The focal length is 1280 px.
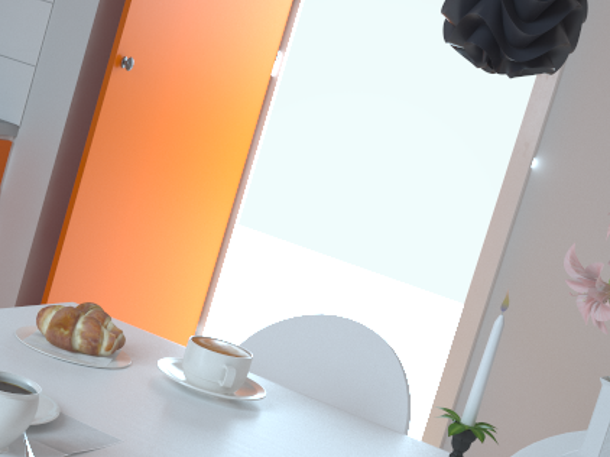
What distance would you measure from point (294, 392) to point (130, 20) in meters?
1.89

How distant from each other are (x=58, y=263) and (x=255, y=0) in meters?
1.10

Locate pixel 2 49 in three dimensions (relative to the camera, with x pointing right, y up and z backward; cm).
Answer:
(-88, 52, -371)

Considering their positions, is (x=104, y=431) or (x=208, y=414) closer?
(x=104, y=431)

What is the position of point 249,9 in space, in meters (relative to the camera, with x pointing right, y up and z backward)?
(-0.18, 0.70, -4.08)

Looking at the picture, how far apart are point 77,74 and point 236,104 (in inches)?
28.2

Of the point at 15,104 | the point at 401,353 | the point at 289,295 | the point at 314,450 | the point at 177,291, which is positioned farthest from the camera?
the point at 289,295

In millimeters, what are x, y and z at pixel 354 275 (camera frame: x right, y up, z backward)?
(671, -632, -17256)

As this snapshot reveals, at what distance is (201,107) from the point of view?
402 cm

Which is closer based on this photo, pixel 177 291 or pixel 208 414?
pixel 208 414

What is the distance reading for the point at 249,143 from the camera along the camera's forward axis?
435 cm

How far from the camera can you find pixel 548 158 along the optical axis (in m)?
4.05

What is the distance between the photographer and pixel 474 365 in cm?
413

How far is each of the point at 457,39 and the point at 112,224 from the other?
2.37m

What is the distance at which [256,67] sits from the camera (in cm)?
424

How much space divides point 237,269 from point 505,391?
35.5 feet

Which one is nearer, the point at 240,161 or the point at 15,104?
the point at 15,104

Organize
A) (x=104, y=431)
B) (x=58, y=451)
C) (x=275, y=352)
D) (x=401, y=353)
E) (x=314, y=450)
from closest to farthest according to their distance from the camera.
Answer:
1. (x=58, y=451)
2. (x=104, y=431)
3. (x=314, y=450)
4. (x=275, y=352)
5. (x=401, y=353)

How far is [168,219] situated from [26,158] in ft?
1.82

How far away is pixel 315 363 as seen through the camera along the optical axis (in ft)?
6.99

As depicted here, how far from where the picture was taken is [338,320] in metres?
2.14

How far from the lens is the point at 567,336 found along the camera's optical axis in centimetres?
402

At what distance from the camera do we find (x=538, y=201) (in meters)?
4.06
